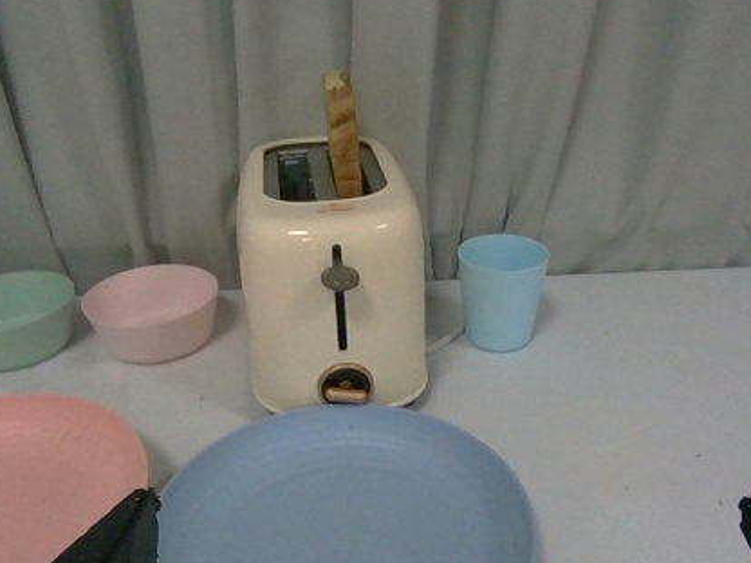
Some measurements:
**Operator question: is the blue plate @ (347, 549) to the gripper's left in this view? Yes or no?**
yes

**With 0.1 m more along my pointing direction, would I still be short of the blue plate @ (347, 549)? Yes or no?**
yes

